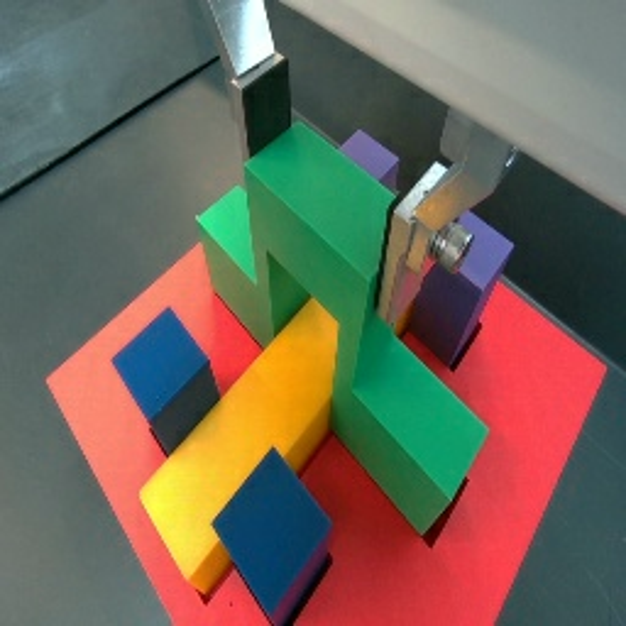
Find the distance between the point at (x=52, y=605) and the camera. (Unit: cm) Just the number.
21.6

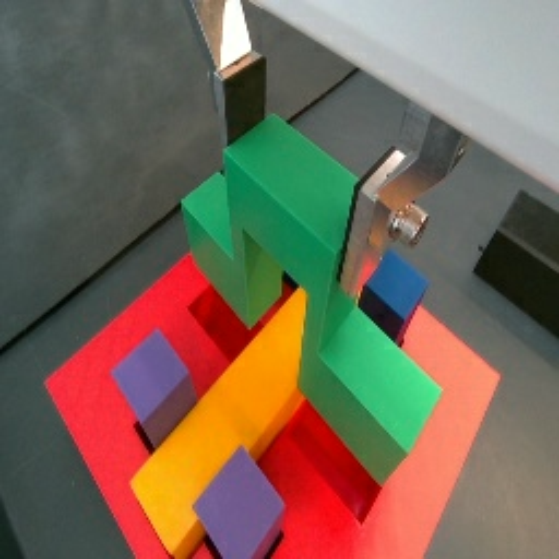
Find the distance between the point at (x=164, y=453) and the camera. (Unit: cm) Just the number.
18.7

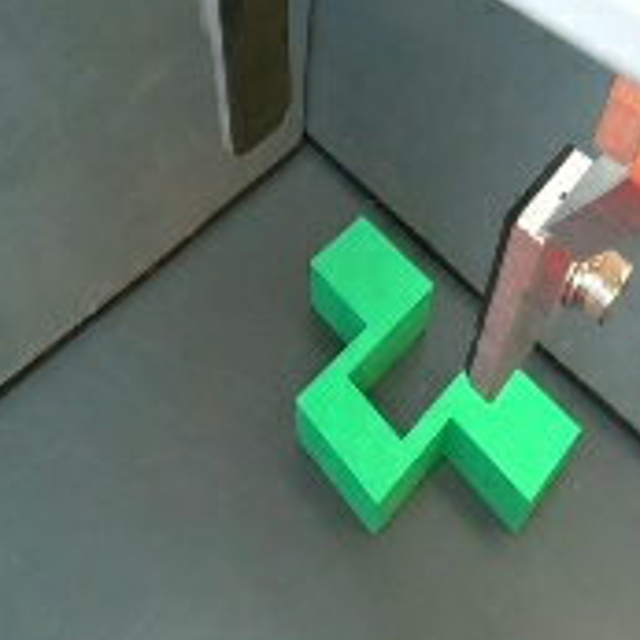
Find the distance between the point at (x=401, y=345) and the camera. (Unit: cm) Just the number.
34.8

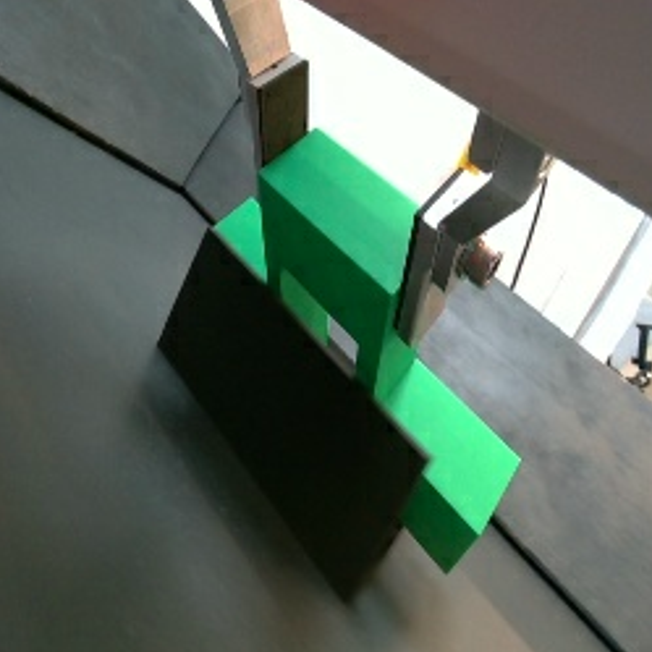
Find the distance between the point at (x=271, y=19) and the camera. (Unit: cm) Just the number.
13.7

